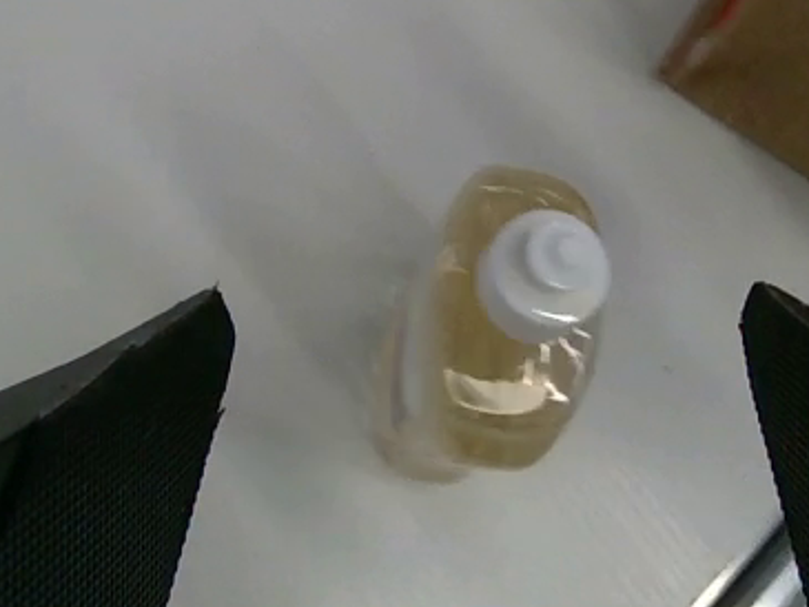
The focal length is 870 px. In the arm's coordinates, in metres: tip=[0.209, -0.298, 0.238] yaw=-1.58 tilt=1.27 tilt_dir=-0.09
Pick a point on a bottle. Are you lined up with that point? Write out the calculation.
Bottle: pixel (490, 342)
Where the gripper would land, going straight down: (363, 451)
Gap right in the picture ≈ 0.019 m
Gap up in the picture ≈ 0.011 m
Picture right, in the arm's axes = (cos(yaw), sin(yaw)) = (cos(-1.58), sin(-1.58)) = (-0.009, -1.000)
Picture up, in the arm's axes = (-sin(yaw), cos(yaw)) = (1.000, -0.009)
Move = gap right * picture right + gap up * picture up = 0.019 * (-0.009, -1.000) + 0.011 * (1.000, -0.009) = (0.011, -0.019) m
New position = tip + move = (0.209, -0.298) + (0.011, -0.019) = (0.220, -0.317) m
Distance to move = sqrt(0.011^2 + (-0.019)^2) = 0.022 m
Lined up (within 0.02 m)? 0.022 >= 0.02, so no
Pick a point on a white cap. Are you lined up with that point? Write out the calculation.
White cap: pixel (544, 273)
Where the gripper would land, going straight down: (363, 451)
Gap right in the picture ≈ 0.025 m
Gap up in the picture ≈ 0.021 m
Picture right, in the arm's axes = (cos(yaw), sin(yaw)) = (cos(-1.58), sin(-1.58)) = (-0.009, -1.000)
Picture up, in the arm's axes = (-sin(yaw), cos(yaw)) = (1.000, -0.009)
Move = gap right * picture right + gap up * picture up = 0.025 * (-0.009, -1.000) + 0.021 * (1.000, -0.009) = (0.021, -0.025) m
New position = tip + move = (0.209, -0.298) + (0.021, -0.025) = (0.230, -0.323) m
Distance to move = sqrt(0.021^2 + (-0.025)^2) = 0.033 m
Lined up (within 0.02 m)? 0.033 >= 0.02, so no
